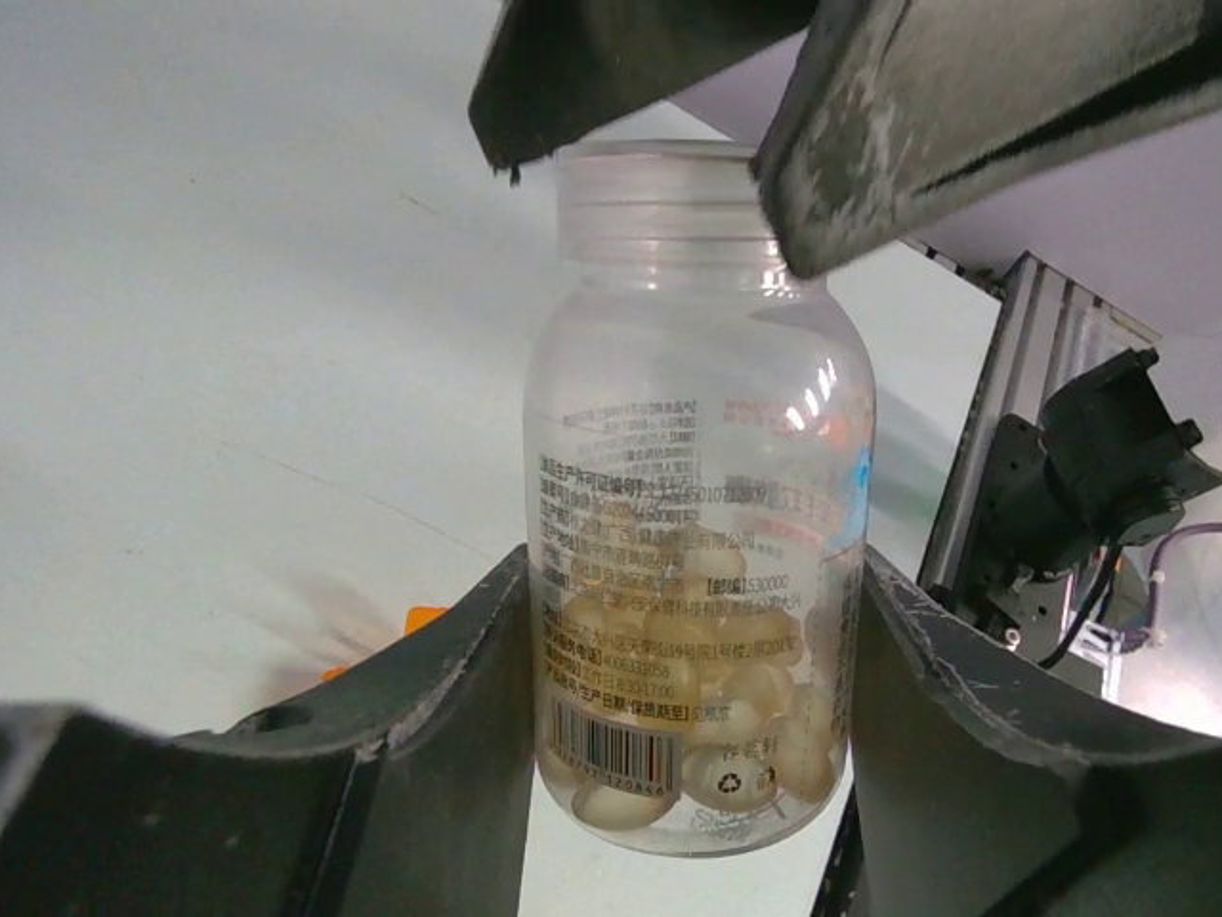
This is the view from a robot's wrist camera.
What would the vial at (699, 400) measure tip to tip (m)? roughly 0.088 metres
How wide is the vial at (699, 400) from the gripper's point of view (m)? roughly 0.046 metres
